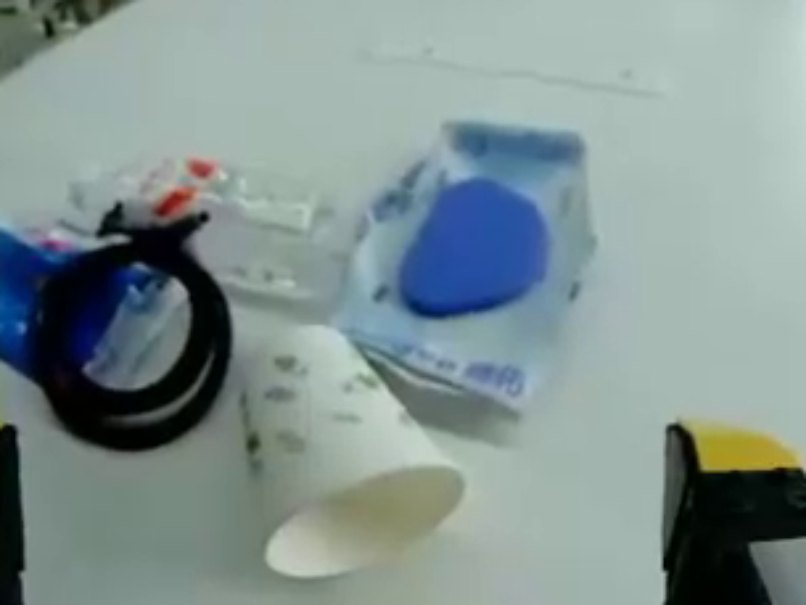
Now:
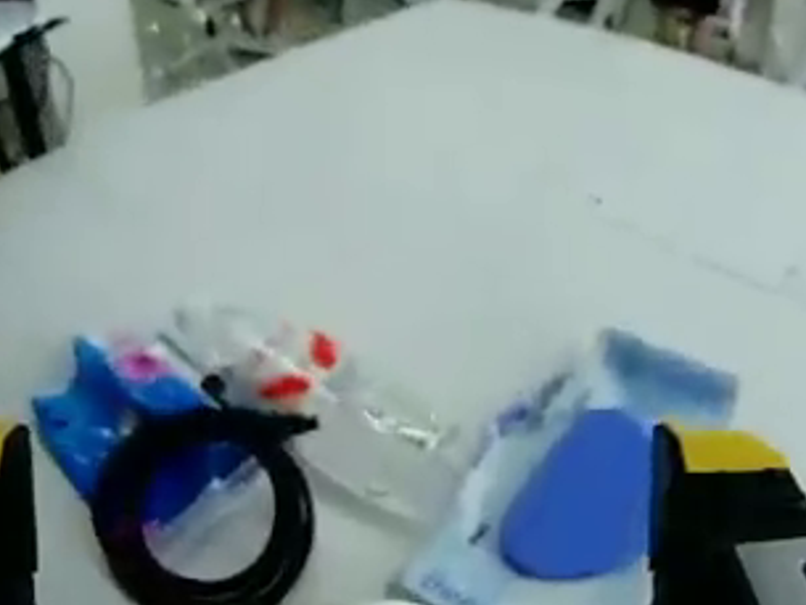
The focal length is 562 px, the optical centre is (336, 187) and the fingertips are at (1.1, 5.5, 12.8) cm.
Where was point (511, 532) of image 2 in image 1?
[410, 282]
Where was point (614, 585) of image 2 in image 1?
[527, 309]
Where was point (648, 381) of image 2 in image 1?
[501, 154]
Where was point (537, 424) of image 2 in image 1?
[408, 204]
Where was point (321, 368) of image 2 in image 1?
[201, 178]
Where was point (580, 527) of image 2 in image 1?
[475, 265]
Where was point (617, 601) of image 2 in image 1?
[534, 319]
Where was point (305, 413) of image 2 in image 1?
[195, 212]
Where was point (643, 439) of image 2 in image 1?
[513, 198]
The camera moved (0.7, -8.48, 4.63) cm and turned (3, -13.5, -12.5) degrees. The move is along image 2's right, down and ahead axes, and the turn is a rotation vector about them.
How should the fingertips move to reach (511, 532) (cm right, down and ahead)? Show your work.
In image 1: (410, 282)
Lens distortion: too large to triangulate
Depth by eye ≈ 21.8 cm
Right of the camera ≈ 8.2 cm
Down from the camera ≈ 16.2 cm
Offset = (right, down, depth) − fingertips = (8.2, 16.2, 21.8) − (1.1, 5.5, 12.8) = (7.1, 10.7, 9.0) cm
If I closed now, would that point be between the fingertips? no
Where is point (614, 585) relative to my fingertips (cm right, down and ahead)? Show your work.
In image 1: (527, 309)
Lens distortion: too large to triangulate
Depth by eye ≈ 18.5 cm
Right of the camera ≈ 12.7 cm
Down from the camera ≈ 18.2 cm
Offset = (right, down, depth) − fingertips = (12.7, 18.2, 18.5) − (1.1, 5.5, 12.8) = (11.6, 12.7, 5.7) cm
If I closed now, would that point be between the fingertips? no
